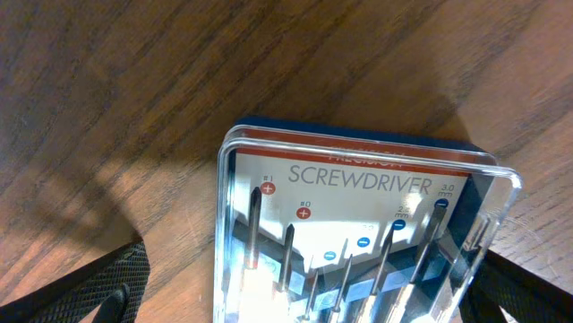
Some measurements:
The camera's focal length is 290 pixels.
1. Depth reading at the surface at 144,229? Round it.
around 4in
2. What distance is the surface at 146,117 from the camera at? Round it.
around 3in
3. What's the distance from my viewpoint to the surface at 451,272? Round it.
around 3in
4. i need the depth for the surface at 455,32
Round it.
around 3in
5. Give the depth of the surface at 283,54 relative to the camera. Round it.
around 3in
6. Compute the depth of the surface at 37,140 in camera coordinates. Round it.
around 3in
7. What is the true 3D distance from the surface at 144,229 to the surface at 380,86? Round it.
around 3in
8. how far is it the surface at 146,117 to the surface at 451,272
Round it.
around 4in
